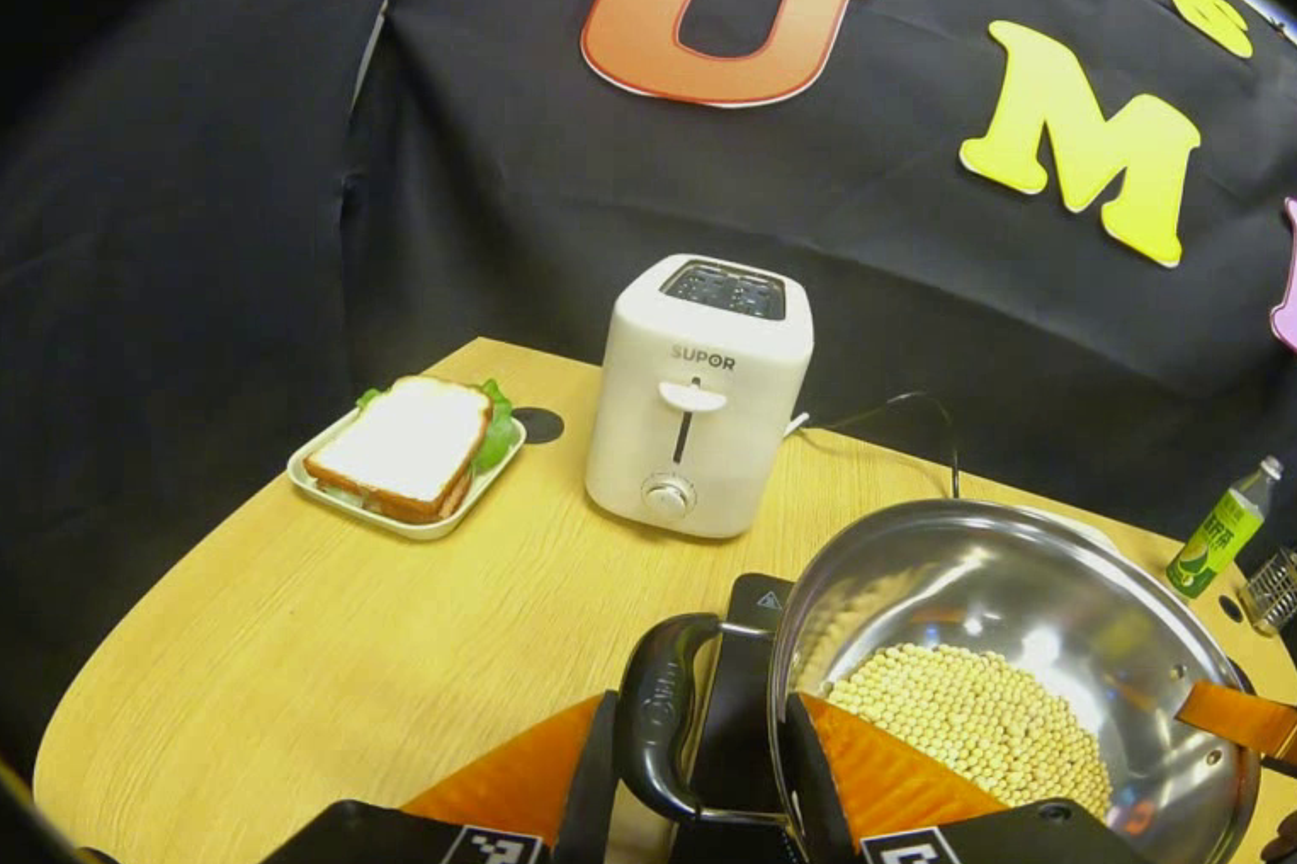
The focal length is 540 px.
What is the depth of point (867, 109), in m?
0.436
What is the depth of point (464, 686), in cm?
21.5
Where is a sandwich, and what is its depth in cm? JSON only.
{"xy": [430, 432], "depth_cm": 31.1}
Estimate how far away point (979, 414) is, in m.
0.618
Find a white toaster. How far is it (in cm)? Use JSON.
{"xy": [711, 325], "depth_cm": 27.9}
